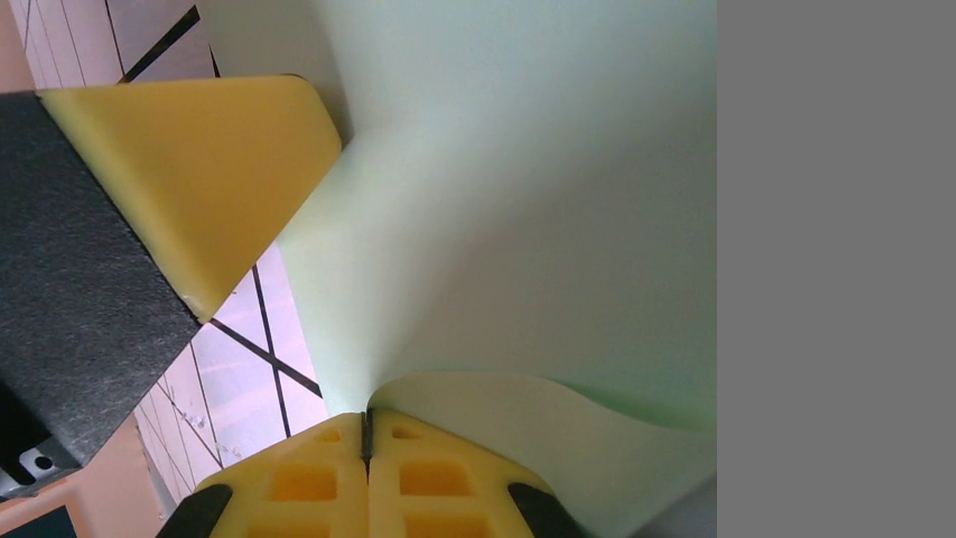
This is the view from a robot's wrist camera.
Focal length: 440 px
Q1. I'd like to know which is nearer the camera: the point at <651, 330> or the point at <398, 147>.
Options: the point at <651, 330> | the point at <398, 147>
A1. the point at <651, 330>

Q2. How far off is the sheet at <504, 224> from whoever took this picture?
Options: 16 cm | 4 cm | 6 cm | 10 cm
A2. 6 cm

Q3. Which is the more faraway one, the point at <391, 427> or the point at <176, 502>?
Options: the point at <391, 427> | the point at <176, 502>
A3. the point at <176, 502>

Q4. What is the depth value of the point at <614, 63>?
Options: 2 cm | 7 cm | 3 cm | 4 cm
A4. 4 cm

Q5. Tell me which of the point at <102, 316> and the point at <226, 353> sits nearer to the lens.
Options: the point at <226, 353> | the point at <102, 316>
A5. the point at <102, 316>

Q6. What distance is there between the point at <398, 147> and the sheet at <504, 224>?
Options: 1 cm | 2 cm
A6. 2 cm

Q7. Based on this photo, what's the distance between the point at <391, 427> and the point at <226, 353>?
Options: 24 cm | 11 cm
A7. 11 cm

